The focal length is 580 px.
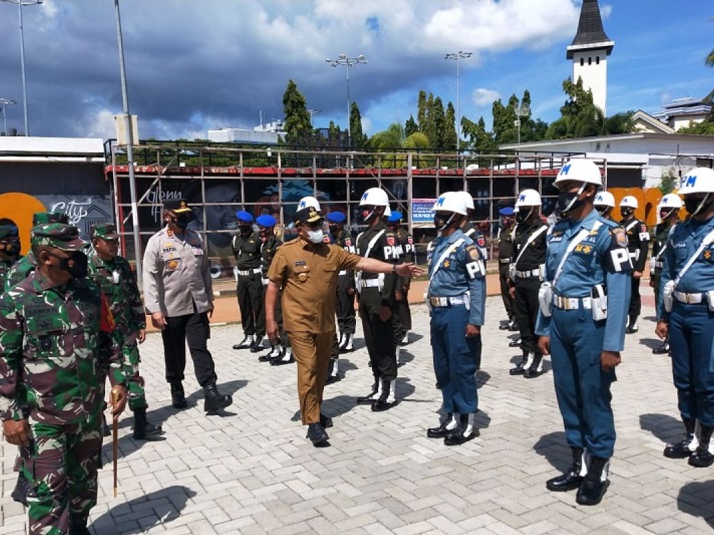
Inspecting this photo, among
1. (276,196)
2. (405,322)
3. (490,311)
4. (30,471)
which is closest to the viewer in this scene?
(30,471)

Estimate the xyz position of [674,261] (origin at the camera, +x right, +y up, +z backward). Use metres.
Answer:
(2.53, 0.05, -4.68)

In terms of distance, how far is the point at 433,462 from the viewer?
15.1 feet

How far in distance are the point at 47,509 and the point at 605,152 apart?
30954 mm

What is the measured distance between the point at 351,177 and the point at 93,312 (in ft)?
49.9

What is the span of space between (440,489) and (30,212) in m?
13.8

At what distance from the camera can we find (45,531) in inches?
115

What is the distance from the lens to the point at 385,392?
6.02 m

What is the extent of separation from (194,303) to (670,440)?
448 cm

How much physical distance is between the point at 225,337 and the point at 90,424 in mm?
7010

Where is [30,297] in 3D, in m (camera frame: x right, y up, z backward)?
(-1.65, -0.15, -2.88)

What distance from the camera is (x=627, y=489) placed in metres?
4.06

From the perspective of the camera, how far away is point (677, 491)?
4.00 m

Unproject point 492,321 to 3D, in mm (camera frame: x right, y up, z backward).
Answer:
(2526, -1003, -10845)

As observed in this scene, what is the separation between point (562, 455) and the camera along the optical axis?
466cm

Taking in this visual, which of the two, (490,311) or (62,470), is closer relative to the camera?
(62,470)

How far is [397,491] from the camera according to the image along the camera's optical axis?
412cm

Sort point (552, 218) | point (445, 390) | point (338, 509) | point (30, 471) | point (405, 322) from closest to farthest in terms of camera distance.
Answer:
point (30, 471), point (338, 509), point (445, 390), point (552, 218), point (405, 322)

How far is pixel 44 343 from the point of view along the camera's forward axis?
2.91 meters

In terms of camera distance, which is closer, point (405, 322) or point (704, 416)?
point (704, 416)

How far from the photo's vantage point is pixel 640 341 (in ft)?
29.3

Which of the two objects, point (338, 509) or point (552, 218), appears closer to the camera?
point (338, 509)

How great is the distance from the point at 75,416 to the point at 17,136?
1385cm
